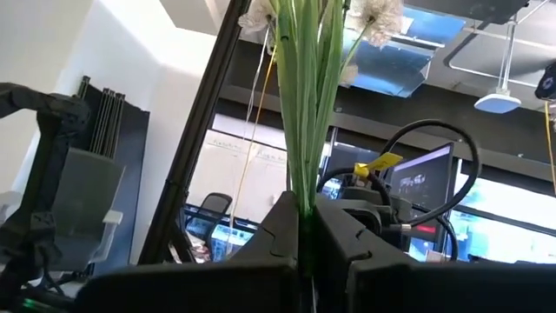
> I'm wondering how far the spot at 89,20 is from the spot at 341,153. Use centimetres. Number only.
297.6
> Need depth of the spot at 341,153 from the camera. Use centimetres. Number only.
354.8
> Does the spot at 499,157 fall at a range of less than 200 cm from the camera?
no
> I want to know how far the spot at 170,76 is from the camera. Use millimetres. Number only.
3523
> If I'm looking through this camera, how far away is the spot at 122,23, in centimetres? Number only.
297.7
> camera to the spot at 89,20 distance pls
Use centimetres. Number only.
261.3
